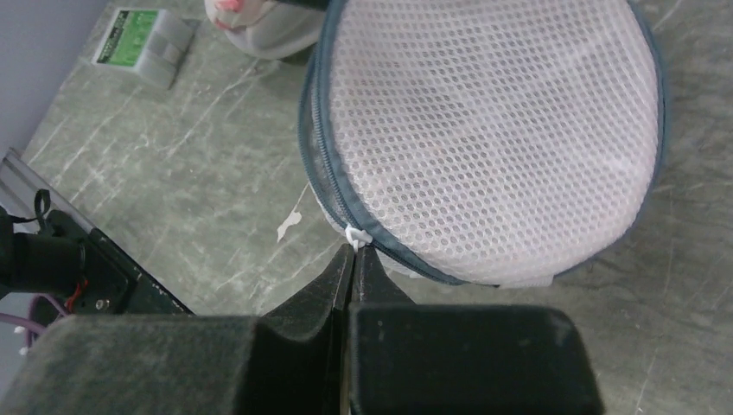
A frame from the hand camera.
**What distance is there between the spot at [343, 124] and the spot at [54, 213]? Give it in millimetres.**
526 millimetres

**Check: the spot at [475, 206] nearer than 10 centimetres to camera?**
no

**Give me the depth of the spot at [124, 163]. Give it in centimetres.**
46.3 centimetres

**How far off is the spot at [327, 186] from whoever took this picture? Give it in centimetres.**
14.6 centimetres

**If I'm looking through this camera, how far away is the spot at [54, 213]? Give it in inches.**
18.9 inches

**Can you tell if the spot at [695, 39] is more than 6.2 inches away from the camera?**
yes

